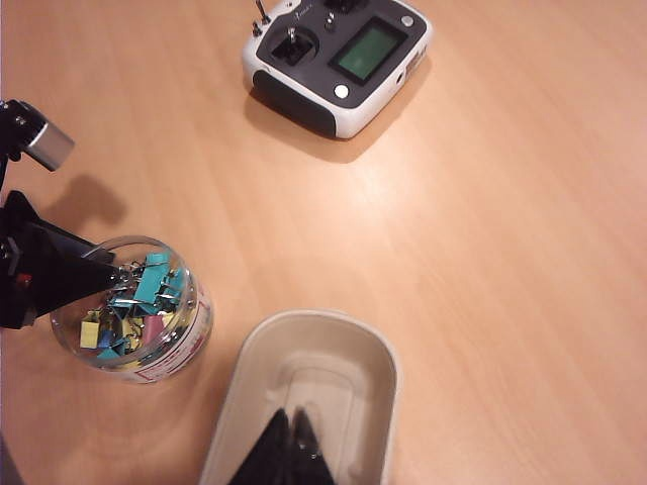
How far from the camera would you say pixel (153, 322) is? 13.6 inches.
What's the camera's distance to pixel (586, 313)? 14.7 inches.
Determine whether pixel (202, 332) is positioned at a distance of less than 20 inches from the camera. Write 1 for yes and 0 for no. 1
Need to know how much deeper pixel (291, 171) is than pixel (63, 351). 2.8 inches.
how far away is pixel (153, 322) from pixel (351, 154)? 9.6 inches.
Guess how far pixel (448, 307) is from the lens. 15.0 inches.
